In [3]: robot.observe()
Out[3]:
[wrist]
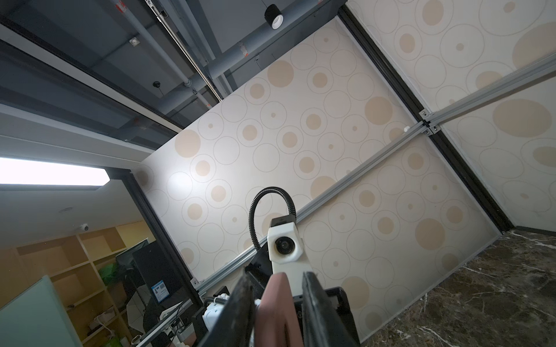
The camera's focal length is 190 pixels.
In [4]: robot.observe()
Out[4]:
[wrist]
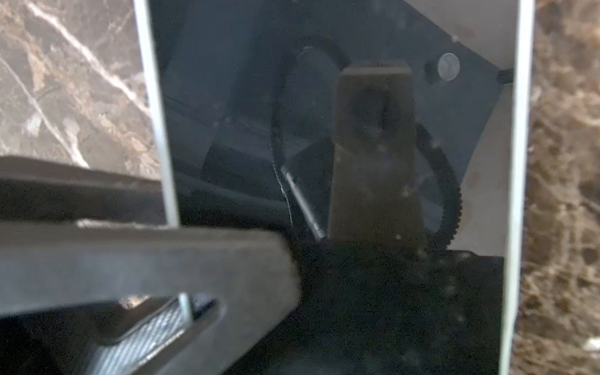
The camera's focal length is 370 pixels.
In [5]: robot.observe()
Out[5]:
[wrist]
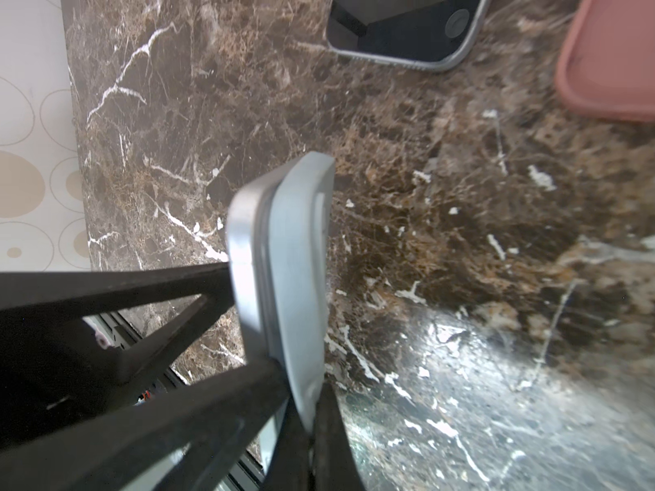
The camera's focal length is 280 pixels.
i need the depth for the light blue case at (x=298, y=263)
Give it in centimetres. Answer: Roughly 6.3 cm
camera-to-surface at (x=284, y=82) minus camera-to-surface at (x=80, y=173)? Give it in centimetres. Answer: Roughly -34.5 cm
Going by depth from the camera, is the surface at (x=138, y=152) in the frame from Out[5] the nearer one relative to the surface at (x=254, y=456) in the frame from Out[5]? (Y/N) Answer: N
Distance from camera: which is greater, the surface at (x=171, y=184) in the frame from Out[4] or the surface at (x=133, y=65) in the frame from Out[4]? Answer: The surface at (x=133, y=65) in the frame from Out[4]
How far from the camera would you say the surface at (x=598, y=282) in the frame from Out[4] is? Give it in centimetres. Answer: Roughly 7.0 cm
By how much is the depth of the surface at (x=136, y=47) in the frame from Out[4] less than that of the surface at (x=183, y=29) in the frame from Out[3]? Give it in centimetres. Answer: 194.7 cm
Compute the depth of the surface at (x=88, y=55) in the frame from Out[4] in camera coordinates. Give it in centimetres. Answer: Roughly 15.5 cm
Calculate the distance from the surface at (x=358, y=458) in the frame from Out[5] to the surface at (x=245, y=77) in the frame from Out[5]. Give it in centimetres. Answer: Roughly 24.3 cm
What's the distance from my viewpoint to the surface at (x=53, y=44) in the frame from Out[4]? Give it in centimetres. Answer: Roughly 16.7 cm
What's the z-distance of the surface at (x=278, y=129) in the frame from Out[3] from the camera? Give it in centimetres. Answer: Roughly 75.3 cm
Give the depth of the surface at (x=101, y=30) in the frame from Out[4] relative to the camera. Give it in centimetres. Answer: Roughly 14.8 cm
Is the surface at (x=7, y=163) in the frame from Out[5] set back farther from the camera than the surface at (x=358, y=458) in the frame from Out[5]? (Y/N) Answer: Y
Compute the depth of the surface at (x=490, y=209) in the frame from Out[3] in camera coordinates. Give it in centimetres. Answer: Roughly 67.2 cm
